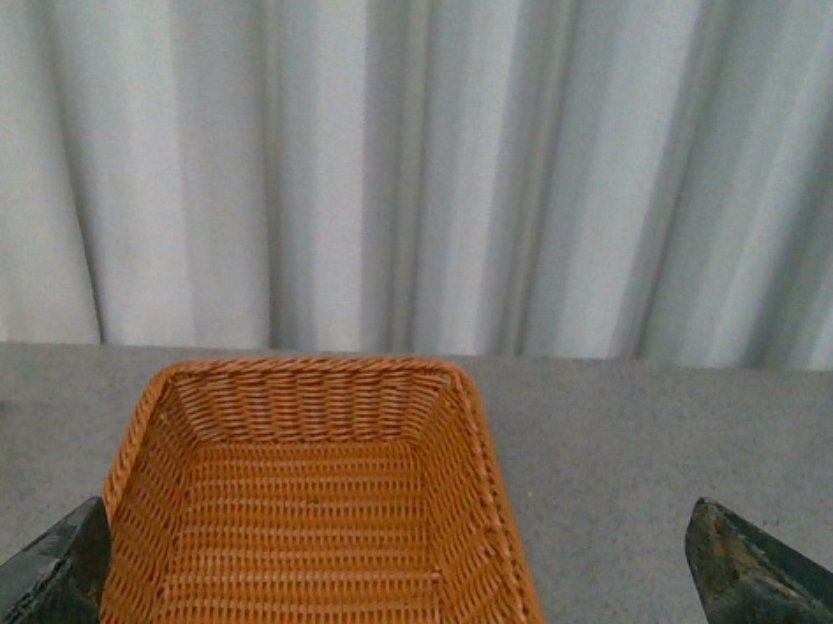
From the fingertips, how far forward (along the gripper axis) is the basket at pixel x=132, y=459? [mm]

approx. 279 mm

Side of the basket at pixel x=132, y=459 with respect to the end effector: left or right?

left

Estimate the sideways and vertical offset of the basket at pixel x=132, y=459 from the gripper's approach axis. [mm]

133 mm to the left and 210 mm down

